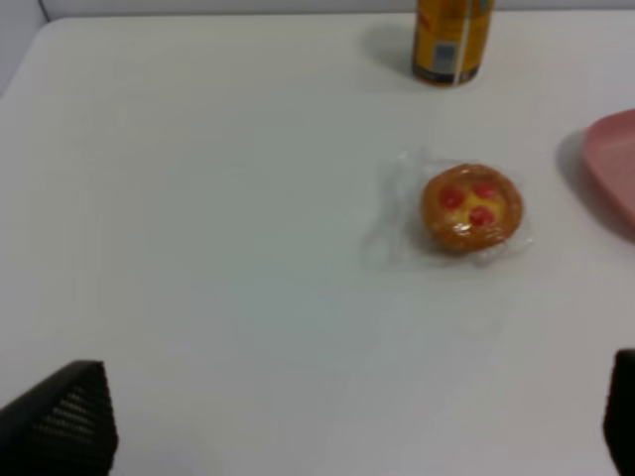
- Please report the distance between the lens and the spot at pixel 295,192. Measure in m.
= 0.474
- Along the camera's optical axis, how much farther is the spot at pixel 154,76 than the spot at pixel 490,314 in m?
= 0.183
- What is the depth value of the spot at pixel 574,133 in m?
= 0.514
- Camera-wise, the spot at pixel 378,411 or the spot at pixel 622,194, which is closer?
= spot at pixel 378,411
- Straight-line distance, the spot at pixel 581,398 to the spot at pixel 574,133 in m?
= 0.247
- Tell me the distance from the viewpoint to the spot at pixel 581,398. Measure in m.
= 0.360
